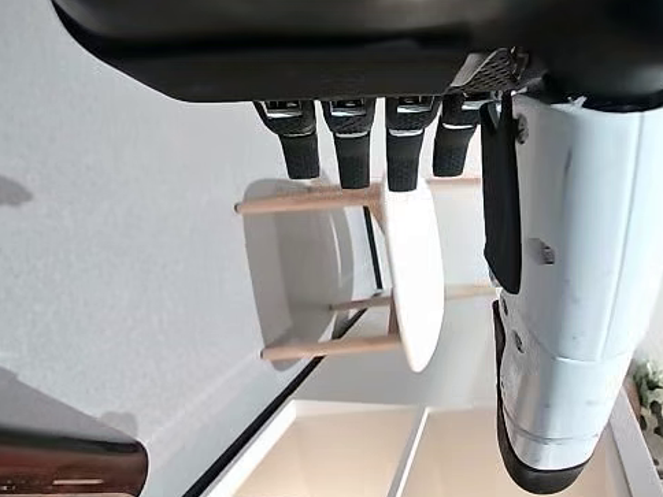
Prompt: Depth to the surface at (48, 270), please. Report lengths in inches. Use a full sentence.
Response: Looking through the camera, the surface at (48, 270) is about 22.0 inches away.

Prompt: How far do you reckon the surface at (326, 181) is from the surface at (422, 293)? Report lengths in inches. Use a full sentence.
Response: Going straight from the surface at (326, 181) to the surface at (422, 293) covers 23.0 inches.

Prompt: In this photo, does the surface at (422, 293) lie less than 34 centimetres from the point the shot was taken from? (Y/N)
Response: N

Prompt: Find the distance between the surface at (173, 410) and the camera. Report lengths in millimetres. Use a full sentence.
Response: From where the picture was taken, the surface at (173, 410) is about 717 millimetres away.

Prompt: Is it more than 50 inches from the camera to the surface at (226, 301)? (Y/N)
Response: N

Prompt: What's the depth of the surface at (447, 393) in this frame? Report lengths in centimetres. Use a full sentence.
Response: Looking through the camera, the surface at (447, 393) is about 79.5 centimetres away.

